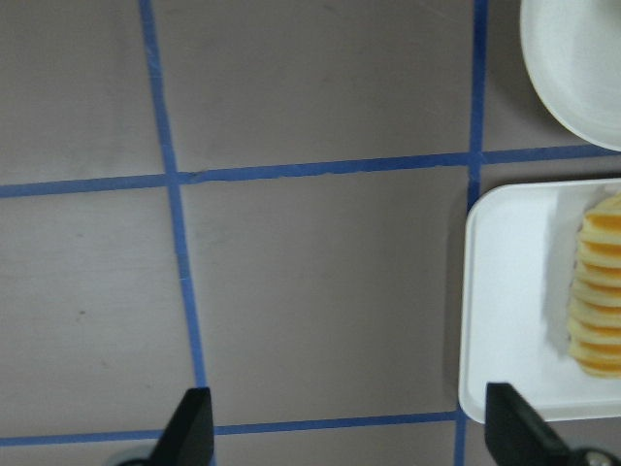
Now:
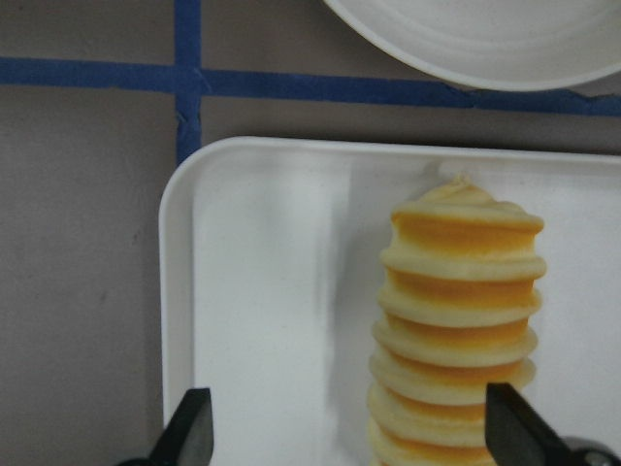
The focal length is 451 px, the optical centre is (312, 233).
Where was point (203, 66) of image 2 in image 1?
[483, 150]
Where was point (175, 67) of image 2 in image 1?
[469, 152]
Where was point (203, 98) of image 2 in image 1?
[481, 166]
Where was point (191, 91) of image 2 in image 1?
[476, 163]
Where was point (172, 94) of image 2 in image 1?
[466, 166]
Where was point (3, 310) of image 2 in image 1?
[376, 281]
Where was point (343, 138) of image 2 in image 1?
[552, 176]
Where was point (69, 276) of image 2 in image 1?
[410, 260]
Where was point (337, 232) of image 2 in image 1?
[549, 225]
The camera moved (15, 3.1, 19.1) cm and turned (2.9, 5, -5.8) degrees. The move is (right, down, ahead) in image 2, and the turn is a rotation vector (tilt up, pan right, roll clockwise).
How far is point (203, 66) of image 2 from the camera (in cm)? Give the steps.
Same point in image 1: (483, 150)
Lens distortion: small
With the camera's turn undone = (483, 150) rotated by (-2.9, -5, 5.8) degrees = (444, 190)
Shift in x = 444 − 203 = 241 px
Pixels from centre = 444 − 312 = 132 px
Depth = (focal length × move right − pixels from centre × move ahead) / shift = (451 × 15 − 132 × 19.1) / 241 = (6765 − 2521.2) / 241 = 4243.8 / 241 = 17.6 cm
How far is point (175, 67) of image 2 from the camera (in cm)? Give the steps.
Same point in image 1: (469, 152)
Lens distortion: small
With the camera's turn undone = (469, 152) rotated by (-2.9, -5, 5.8) degrees = (431, 191)
Shift in x = 431 − 175 = 256 px
Pixels from centre = 431 − 312 = 119 px
Depth = (focal length × move right − pixels from centre × move ahead) / shift = (451 × 15 − 119 × 19.1) / 256 = (6765 − 2272.9) / 256 = 4492.1 / 256 = 17.5 cm
